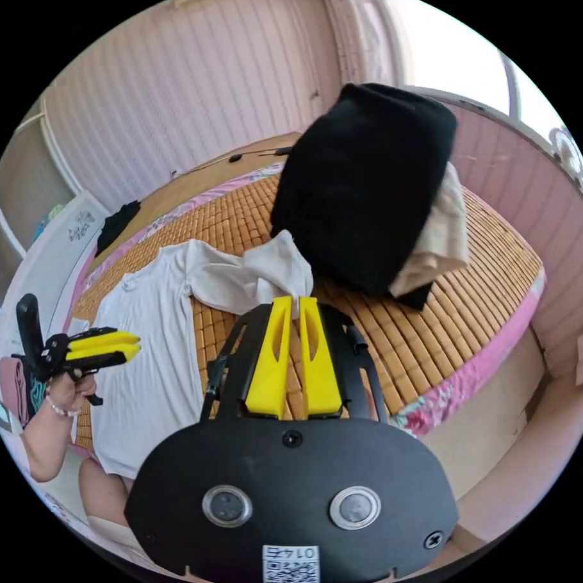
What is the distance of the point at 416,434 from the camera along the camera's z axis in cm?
16.6

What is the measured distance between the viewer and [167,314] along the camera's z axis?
34.7cm

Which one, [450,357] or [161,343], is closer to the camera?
[450,357]

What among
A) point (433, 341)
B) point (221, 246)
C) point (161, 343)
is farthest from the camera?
point (221, 246)

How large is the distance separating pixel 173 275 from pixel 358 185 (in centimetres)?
46.0

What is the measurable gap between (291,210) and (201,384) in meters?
0.313

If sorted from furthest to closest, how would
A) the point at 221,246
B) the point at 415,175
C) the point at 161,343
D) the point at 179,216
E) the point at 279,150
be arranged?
the point at 279,150
the point at 179,216
the point at 221,246
the point at 161,343
the point at 415,175

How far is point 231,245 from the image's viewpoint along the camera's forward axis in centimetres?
42.4

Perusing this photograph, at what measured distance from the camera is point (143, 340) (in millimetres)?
320

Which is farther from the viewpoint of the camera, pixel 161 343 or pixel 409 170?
pixel 161 343

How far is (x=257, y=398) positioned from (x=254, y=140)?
181.5 centimetres

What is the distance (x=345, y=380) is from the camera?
2.53 inches

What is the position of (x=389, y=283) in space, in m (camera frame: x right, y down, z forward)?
(0.129, -0.012, 0.217)

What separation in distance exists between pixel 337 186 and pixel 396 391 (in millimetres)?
288

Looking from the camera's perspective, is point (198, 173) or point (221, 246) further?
point (198, 173)

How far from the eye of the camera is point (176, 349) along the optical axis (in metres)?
0.291

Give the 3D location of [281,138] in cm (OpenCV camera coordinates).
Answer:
(-8.0, -118.0, 110.3)

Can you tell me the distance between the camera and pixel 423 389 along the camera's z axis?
0.182 meters

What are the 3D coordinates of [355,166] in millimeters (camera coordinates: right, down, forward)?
(85, -168, 200)

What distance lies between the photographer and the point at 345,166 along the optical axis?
0.204 m

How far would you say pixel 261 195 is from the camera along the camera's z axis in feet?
1.802

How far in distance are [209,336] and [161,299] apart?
0.675ft

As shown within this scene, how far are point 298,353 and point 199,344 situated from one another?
0.179 m
